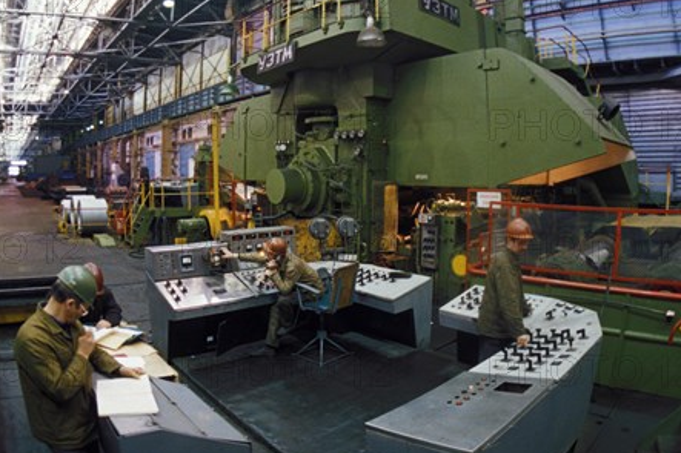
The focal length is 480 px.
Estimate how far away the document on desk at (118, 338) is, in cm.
332.4
